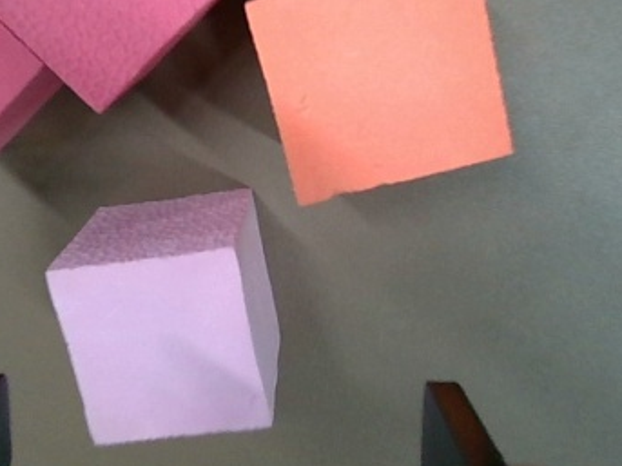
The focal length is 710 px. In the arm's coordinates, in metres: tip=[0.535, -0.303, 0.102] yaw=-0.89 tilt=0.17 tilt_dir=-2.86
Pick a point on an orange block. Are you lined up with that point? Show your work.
Orange block: pixel (378, 62)
Where the gripper would land: (237, 319)
Error right in the picture ≈ 0.040 m
Error up in the picture ≈ 0.077 m
Picture right, in the arm's axes = (cos(yaw), sin(yaw)) = (cos(-0.89), sin(-0.89)) = (0.629, -0.777)
Picture up, in the arm's axes = (-sin(yaw), cos(yaw)) = (0.777, 0.629)
Move = error right × picture right + error up × picture up = 0.040 × (0.629, -0.777) + 0.077 × (0.777, 0.629) = (0.085, 0.017) m
Goal = tip + move = (0.535, -0.303) + (0.085, 0.017) = (0.620, -0.286) m
Distance to move = √(0.085² + 0.017²) = 0.087 m
Lined up (within 0.02 m)? 0.087 ≥ 0.02, so no
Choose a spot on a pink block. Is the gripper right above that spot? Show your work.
Pink block: pixel (160, 289)
Where the gripper would land: (237, 319)
Error right in the picture ≈ -0.022 m
Error up in the picture ≈ 0.010 m
Picture right, in the arm's axes = (cos(yaw), sin(yaw)) = (cos(-0.89), sin(-0.89)) = (0.629, -0.777)
Picture up, in the arm's axes = (-sin(yaw), cos(yaw)) = (0.777, 0.629)
Move = error right × picture right + error up × picture up = -0.022 × (0.629, -0.777) + 0.010 × (0.777, 0.629) = (-0.006, 0.023) m
Goal = tip + move = (0.535, -0.303) + (-0.006, 0.023) = (0.529, -0.280) m
Distance to move = √((-0.006)² + 0.023²) = 0.024 m
Lined up (within 0.02 m)? 0.024 ≥ 0.02, so no
